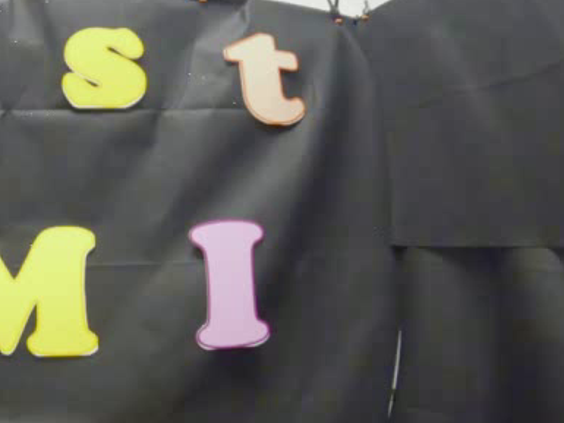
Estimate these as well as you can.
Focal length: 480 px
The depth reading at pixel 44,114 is 92.1 centimetres.
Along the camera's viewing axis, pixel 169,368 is 92.7 centimetres out.
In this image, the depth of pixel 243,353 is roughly 100.2 centimetres.
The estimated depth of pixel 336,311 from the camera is 110.8 centimetres.
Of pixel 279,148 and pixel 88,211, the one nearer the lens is pixel 88,211.
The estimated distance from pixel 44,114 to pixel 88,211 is 26.8 centimetres.
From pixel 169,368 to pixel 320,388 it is 37.9 centimetres.
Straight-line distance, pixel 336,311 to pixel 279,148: 44.2 centimetres.
